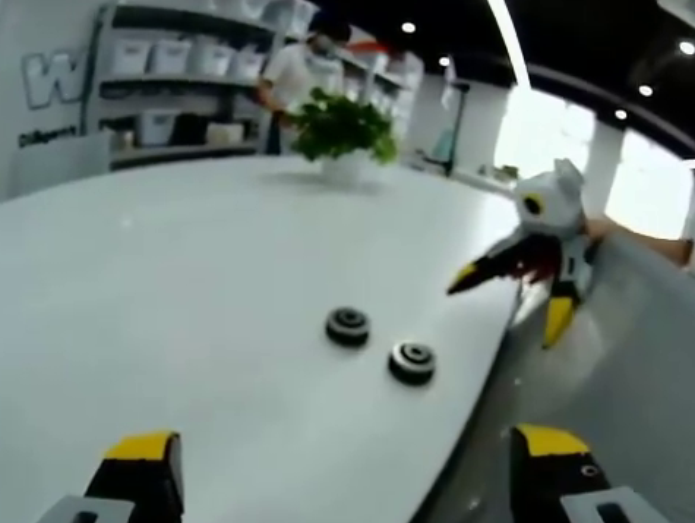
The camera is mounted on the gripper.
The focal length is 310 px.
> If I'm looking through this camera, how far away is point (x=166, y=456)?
The camera is 7.1 cm from point (x=166, y=456).
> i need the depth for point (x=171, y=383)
It's about 19.8 cm away.
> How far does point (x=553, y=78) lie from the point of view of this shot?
Around 332.0 cm.
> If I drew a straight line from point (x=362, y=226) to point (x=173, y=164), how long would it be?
Close to 85.3 cm.
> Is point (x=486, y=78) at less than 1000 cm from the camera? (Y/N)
Y.
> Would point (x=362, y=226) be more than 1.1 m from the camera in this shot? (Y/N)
N.
